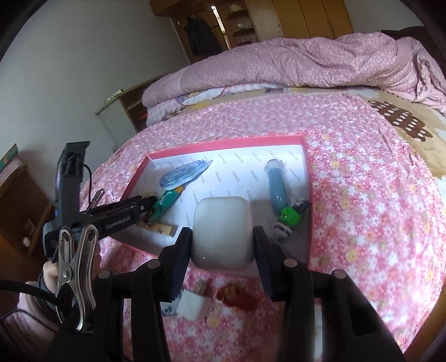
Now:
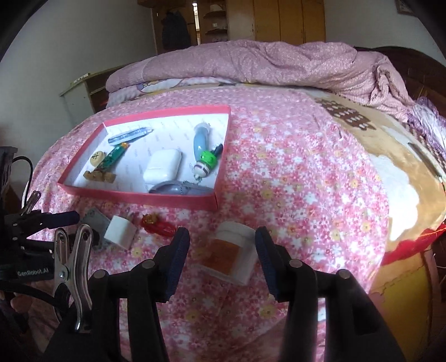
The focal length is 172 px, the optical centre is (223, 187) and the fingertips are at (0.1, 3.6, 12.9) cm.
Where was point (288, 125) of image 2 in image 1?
[361, 152]
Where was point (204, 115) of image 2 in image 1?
[272, 146]
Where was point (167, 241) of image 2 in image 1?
[249, 313]
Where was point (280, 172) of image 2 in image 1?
[365, 226]
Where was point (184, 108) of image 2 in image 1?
[247, 139]
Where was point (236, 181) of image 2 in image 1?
[321, 242]
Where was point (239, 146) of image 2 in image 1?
[319, 190]
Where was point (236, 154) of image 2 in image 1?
[318, 203]
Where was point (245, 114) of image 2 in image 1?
[315, 140]
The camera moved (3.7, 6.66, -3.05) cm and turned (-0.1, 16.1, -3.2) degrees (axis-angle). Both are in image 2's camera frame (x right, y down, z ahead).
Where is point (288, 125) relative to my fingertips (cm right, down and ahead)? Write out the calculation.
Same point in image 1: (361, 152)
Lens distortion: significant, but it mostly cancels in the depth
With the camera's turn undone = (361, 152) rotated by (0.1, -16.1, 3.2) degrees = (296, 163)
Disparity in y = 163 - 125 = 38 px
Pixels from centre = 163 - 187 = -24 px
Depth = (focal length * move down - pixels from centre * move ahead) / disparity = (172 * 6.66 - (-24) * (-3.05)) / 38 = (1145.52 - 73.2) / 38 = 1072.32 / 38 = 28.2 cm
Right of the camera ≈ 11.9 cm
Down from the camera ≈ -11.2 cm
Offset = (right, down, depth) - fingertips = (11.9, -11.2, 28.2) - (0.1, 3.6, 12.9) = (11.8, -14.8, 15.3) cm
Between the fingers? no
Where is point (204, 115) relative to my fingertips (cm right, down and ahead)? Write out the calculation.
Same point in image 1: (272, 146)
Lens distortion: too large to triangulate
Depth by eye ≈ 26.9 cm
Right of the camera ≈ -3.1 cm
Down from the camera ≈ -12.1 cm
Offset = (right, down, depth) - fingertips = (-3.1, -12.1, 26.9) - (0.1, 3.6, 12.9) = (-3.2, -15.7, 14.0) cm
Between the fingers? no
